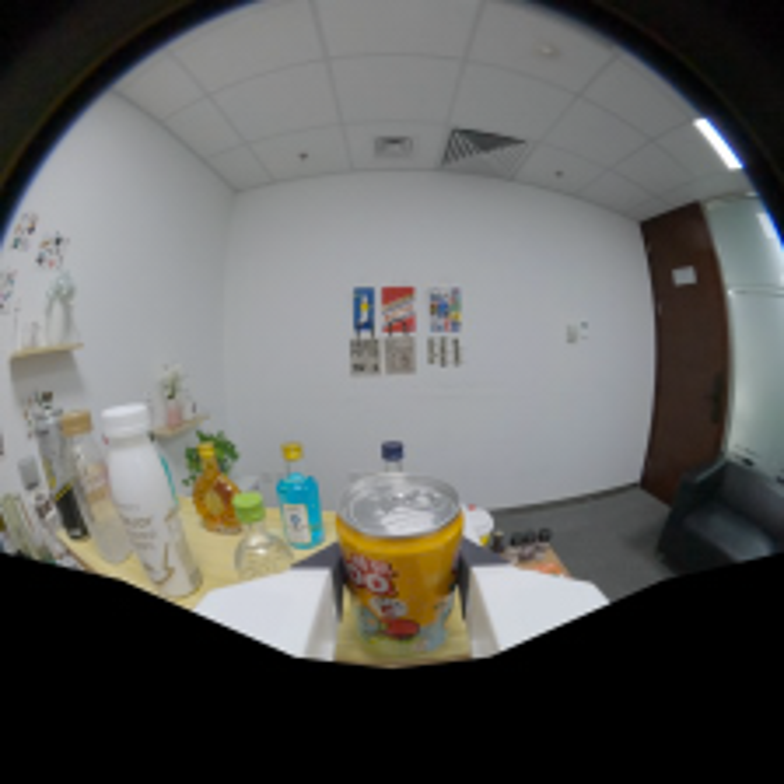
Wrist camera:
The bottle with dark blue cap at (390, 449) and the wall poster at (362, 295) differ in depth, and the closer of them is the bottle with dark blue cap.
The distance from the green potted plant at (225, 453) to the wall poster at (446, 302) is 61.4 inches.
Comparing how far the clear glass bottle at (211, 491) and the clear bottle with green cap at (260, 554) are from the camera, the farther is the clear glass bottle.
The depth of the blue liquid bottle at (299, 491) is 9.5 inches.
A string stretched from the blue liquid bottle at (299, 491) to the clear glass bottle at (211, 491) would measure 4.0 inches.
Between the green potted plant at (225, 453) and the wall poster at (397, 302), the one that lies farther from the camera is the wall poster.
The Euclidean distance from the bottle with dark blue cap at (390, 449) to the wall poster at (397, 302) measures 69.0 inches.
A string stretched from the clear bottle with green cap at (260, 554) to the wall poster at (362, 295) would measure 73.9 inches.
